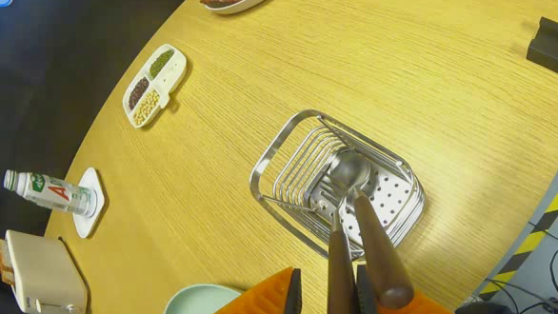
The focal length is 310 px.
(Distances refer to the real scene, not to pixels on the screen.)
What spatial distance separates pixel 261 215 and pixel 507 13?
0.35 meters

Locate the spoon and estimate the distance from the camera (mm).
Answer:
(348, 172), 244 mm

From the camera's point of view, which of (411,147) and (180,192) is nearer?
(411,147)

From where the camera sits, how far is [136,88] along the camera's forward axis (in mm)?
571

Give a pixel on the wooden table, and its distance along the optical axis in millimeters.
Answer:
(434, 33), 266 millimeters

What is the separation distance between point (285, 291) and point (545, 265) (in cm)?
89.3

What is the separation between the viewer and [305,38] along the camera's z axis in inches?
14.46

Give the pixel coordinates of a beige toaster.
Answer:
(44,274)

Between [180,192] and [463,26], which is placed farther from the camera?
[180,192]

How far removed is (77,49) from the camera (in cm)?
57.5

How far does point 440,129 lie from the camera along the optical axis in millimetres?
229

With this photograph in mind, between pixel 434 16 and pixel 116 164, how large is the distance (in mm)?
564

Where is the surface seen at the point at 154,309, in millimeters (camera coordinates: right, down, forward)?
(-173, 228, 344)

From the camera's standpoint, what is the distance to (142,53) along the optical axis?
687mm

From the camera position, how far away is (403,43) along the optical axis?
284 millimetres

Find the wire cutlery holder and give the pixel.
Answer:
[282, 162]

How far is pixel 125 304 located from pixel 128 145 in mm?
311

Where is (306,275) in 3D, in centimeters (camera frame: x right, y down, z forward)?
(2.0, 11.7, 25.0)

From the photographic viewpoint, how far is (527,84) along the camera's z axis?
192mm

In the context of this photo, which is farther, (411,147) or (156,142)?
(156,142)

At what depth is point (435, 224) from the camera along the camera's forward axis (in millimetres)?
203

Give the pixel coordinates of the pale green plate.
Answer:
[191,309]

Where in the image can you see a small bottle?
(49, 191)
